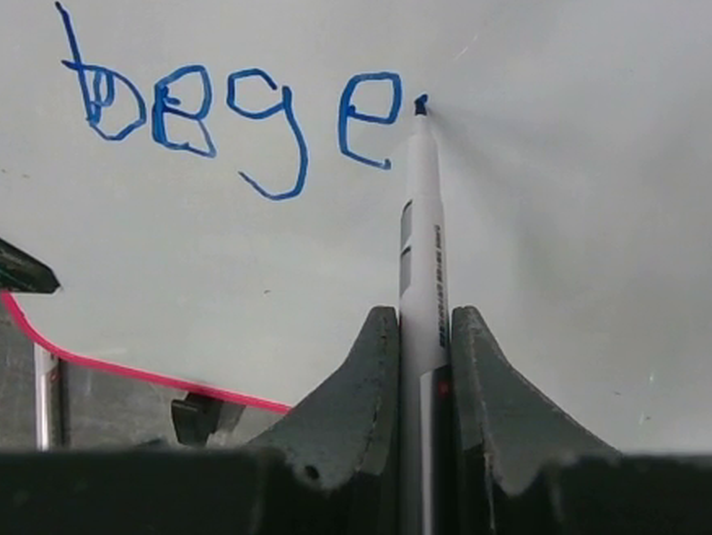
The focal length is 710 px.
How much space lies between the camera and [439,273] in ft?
0.481

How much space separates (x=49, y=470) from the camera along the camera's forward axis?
35mm

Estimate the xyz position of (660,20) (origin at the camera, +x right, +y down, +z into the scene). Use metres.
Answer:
(0.067, -0.054, 0.146)

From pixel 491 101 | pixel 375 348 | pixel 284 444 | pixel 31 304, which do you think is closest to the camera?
pixel 284 444

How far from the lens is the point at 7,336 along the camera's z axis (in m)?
0.381

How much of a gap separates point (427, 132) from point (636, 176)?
57 millimetres

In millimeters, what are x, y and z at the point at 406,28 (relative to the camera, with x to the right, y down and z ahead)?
(13, -58, 168)

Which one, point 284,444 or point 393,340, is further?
point 393,340

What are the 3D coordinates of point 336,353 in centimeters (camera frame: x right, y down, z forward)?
(-0.7, 3.4, 28.7)

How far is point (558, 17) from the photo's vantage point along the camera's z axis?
0.502ft

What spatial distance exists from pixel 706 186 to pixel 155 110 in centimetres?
15.9

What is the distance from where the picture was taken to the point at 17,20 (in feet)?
0.676

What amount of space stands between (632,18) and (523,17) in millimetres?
24

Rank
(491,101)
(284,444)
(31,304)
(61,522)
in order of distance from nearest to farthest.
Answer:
(61,522) → (284,444) → (491,101) → (31,304)

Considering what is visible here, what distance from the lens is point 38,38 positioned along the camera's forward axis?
20.9 cm

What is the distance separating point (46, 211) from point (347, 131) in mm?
135

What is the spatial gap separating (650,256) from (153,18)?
0.153 m

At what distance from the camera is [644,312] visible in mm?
216

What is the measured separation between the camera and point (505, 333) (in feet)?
0.806

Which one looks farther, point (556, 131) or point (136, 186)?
point (136, 186)

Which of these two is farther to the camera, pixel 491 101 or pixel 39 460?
pixel 491 101

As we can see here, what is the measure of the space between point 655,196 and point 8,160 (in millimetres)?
215

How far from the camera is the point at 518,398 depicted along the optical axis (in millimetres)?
87
